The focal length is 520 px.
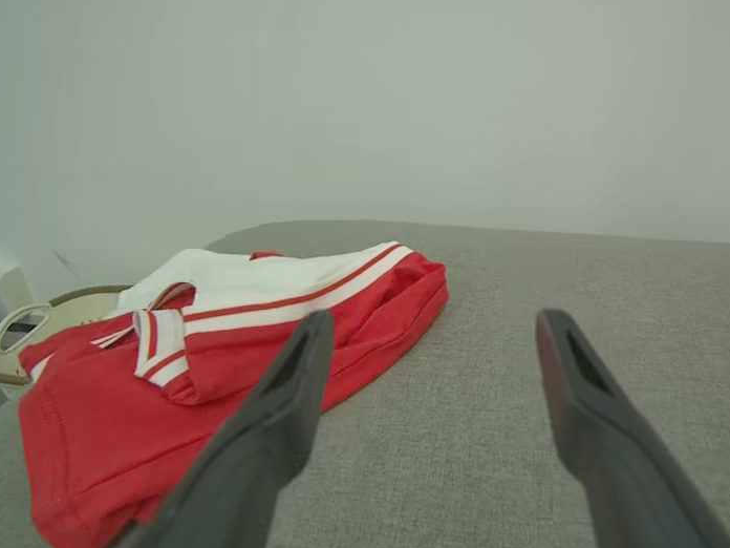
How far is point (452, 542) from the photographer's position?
0.646 ft

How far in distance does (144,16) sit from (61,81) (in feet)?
0.520

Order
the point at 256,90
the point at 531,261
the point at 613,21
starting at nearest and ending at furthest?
1. the point at 531,261
2. the point at 613,21
3. the point at 256,90

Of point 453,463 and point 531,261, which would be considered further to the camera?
point 531,261

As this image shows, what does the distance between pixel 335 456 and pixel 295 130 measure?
0.491 meters

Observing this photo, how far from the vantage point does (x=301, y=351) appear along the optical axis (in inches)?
3.77

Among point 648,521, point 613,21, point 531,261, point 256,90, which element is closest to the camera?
point 648,521

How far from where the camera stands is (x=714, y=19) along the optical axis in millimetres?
477

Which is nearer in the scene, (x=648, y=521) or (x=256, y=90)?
(x=648, y=521)

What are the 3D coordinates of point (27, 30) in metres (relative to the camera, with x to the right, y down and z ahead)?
(-0.430, -0.310, 0.684)

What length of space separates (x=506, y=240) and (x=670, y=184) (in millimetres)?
272

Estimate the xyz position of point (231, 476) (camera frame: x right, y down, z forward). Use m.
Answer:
(-0.018, 0.027, 0.071)

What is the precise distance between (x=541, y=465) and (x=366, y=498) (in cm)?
7.8

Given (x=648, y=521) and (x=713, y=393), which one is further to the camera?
(x=713, y=393)

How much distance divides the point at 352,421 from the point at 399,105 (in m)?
0.441

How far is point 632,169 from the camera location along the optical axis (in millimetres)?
560

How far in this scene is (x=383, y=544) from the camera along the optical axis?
0.657 ft

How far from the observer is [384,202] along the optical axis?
0.657 meters

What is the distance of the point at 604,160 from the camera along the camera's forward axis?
1.851 ft

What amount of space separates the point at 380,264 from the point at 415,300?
0.038 metres

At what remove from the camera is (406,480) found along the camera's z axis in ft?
0.731

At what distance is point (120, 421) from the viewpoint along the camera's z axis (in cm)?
23.3

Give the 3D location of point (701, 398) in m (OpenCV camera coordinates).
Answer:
(0.170, 0.063, 0.240)
